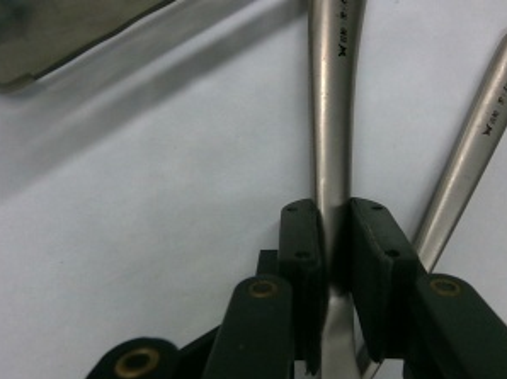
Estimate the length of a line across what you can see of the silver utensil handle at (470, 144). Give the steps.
Actual size ≈ 1.1 cm
Edge pixels: (458, 139), (491, 154)
Apparent size = sqrt((491 - 458)^2 + (154 - 139)^2) = 36 px
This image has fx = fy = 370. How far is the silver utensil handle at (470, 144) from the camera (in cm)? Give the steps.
Distance = focal length * actual size / apparent size = 370 * 1.1 / 36 = 11.3 cm
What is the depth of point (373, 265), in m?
0.073
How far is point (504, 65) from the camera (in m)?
0.115
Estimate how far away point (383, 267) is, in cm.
7.0
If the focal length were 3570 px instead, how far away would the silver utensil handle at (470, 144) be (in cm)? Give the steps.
Distance = focal length * actual size / apparent size = 3570 * 1.1 / 36 = 109.1 cm
